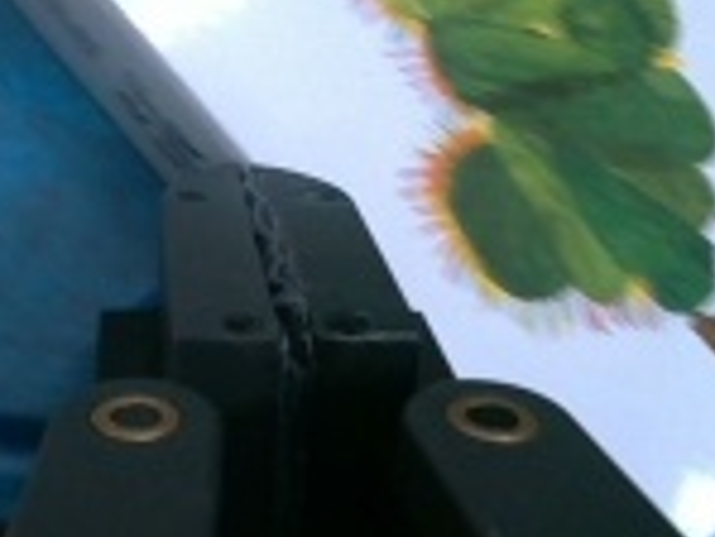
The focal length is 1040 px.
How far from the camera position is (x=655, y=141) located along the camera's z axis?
13.3cm

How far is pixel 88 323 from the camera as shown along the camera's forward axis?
0.106 meters

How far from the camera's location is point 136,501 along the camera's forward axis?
62 mm

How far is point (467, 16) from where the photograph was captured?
0.113 meters

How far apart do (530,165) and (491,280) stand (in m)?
0.013

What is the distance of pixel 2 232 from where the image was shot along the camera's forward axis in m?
0.104

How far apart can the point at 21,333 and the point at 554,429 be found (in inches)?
2.14

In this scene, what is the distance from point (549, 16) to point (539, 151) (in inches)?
0.79

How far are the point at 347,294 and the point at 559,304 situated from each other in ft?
0.146

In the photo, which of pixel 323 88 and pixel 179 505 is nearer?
pixel 179 505

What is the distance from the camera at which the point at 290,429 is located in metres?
0.079

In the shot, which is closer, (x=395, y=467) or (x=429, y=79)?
(x=395, y=467)

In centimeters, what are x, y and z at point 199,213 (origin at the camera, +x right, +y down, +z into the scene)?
(-1.4, -0.5, 9.1)

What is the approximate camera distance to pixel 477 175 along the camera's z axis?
0.109 meters

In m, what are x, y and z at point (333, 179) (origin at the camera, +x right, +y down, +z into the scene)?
(-0.003, -0.008, 0.100)

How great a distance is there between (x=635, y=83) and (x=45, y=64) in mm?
71

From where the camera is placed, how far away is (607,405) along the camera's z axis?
10.9 cm

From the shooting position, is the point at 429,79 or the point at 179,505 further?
the point at 429,79

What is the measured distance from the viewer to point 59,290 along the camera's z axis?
0.345 ft

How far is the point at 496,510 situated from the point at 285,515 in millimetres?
21

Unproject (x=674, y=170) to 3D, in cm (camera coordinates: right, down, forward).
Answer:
(3.6, -1.2, 13.3)
